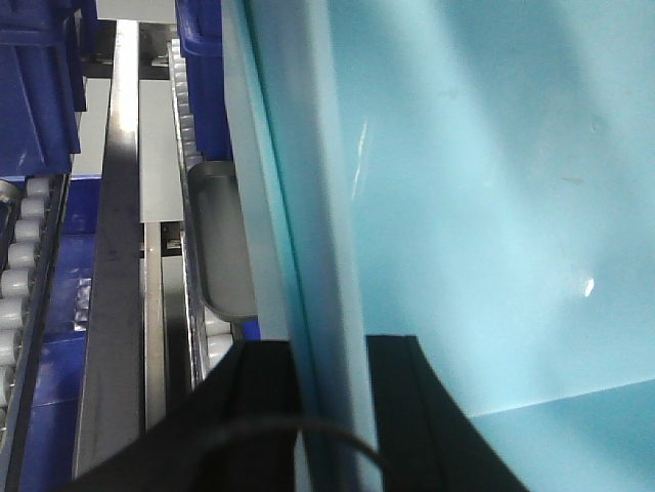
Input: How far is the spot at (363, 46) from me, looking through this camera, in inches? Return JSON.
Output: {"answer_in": 7.8}
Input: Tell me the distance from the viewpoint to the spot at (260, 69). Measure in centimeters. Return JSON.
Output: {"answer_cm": 11.4}
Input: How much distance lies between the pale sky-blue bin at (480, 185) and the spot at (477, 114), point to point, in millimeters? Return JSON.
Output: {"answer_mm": 30}
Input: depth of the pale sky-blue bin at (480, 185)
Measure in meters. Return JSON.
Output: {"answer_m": 0.214}
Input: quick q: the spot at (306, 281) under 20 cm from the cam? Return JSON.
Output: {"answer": true}
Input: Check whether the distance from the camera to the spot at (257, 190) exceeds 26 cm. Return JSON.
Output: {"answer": false}
